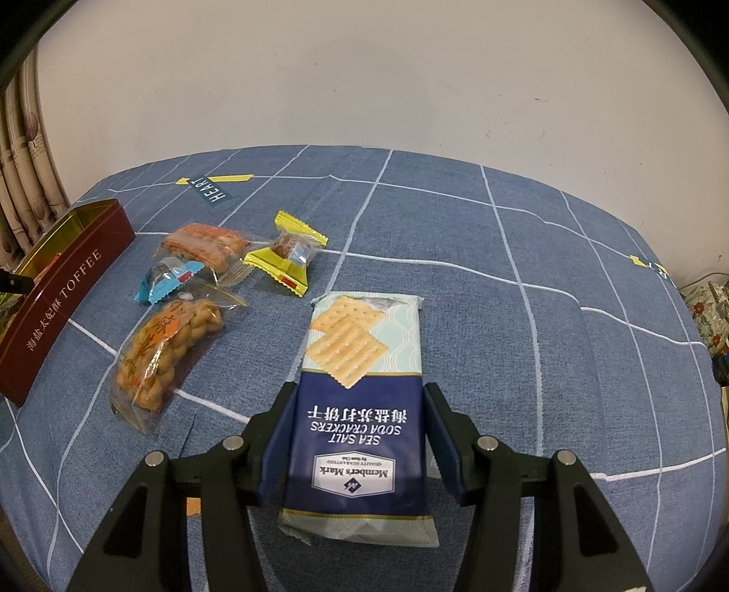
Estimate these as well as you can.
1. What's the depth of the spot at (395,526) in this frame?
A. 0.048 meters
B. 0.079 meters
B. 0.079 meters
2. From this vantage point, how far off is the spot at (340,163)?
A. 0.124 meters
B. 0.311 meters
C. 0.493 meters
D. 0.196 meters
B. 0.311 meters
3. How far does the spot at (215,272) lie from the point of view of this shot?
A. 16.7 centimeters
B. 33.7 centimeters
A. 16.7 centimeters
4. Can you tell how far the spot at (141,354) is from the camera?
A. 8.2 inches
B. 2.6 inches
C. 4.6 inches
C. 4.6 inches
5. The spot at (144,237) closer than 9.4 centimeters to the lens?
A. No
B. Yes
A. No
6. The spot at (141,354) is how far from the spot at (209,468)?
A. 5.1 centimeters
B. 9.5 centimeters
B. 9.5 centimeters
